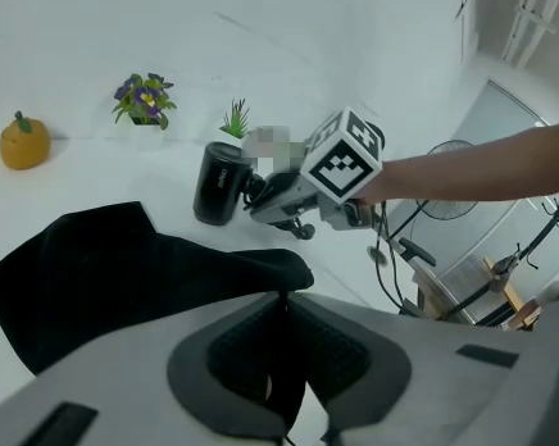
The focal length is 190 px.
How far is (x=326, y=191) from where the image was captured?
0.214 metres

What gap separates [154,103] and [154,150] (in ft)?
0.380

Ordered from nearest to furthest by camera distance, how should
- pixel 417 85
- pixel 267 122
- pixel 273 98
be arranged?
pixel 273 98, pixel 267 122, pixel 417 85

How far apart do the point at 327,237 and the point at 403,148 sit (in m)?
1.754

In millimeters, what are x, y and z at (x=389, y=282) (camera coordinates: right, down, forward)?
(256, 145, 418)

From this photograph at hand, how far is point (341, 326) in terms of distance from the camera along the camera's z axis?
76 mm

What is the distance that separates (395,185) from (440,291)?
317.1 cm

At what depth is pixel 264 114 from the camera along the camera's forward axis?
0.523 m

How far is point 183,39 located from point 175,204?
1.085 feet

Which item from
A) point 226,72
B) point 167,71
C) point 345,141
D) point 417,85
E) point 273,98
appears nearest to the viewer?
point 345,141

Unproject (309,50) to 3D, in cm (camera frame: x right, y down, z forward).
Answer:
(8.7, -49.0, 42.3)

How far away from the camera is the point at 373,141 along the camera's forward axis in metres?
0.200

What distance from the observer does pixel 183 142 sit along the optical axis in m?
0.439

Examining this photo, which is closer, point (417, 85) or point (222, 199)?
point (222, 199)

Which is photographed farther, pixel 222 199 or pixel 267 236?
pixel 267 236

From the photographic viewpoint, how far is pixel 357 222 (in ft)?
0.890

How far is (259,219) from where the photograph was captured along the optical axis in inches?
11.53

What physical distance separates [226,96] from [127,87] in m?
0.234

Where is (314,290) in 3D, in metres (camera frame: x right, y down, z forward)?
(0.056, 0.109, 0.304)

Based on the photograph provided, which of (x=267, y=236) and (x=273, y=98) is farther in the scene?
(x=273, y=98)

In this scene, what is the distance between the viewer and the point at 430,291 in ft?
7.614

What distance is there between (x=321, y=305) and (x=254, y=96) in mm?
534

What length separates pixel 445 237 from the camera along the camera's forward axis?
203.7cm
